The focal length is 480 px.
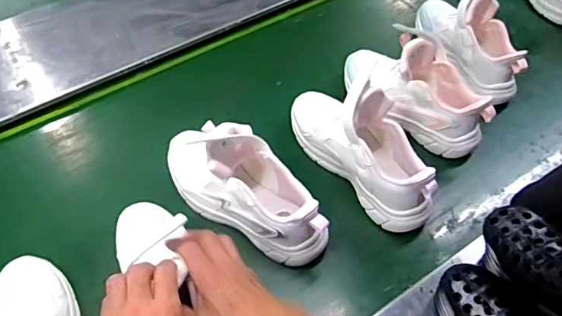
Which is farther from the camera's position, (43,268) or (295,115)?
(295,115)

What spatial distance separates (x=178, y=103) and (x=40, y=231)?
29.8cm

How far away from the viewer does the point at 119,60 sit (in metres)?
0.855

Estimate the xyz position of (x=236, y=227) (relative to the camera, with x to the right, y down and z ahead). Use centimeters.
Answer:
(-6.2, 9.7, 66.7)

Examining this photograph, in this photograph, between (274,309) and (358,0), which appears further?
(358,0)

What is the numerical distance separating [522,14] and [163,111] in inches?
30.25

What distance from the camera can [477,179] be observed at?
2.492 ft

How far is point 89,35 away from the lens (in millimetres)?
870

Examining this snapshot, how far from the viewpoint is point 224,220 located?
675mm

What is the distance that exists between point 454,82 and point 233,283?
0.483 metres

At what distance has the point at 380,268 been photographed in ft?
2.240

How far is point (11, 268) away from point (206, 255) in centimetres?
26.7

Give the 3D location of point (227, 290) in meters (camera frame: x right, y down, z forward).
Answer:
(-0.054, 0.133, 0.477)

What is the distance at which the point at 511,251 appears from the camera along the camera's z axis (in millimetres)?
503

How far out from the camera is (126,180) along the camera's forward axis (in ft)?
2.492

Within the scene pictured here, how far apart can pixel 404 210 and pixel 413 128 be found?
0.177 metres

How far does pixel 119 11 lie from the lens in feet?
3.025

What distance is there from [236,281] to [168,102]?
1.439 ft

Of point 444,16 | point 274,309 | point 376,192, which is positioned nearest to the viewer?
point 274,309

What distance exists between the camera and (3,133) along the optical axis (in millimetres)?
782

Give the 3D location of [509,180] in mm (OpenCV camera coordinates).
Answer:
(356, 36, 750)

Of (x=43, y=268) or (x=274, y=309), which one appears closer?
(x=274, y=309)

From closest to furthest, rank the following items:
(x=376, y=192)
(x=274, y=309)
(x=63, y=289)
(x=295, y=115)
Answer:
(x=274, y=309)
(x=63, y=289)
(x=376, y=192)
(x=295, y=115)
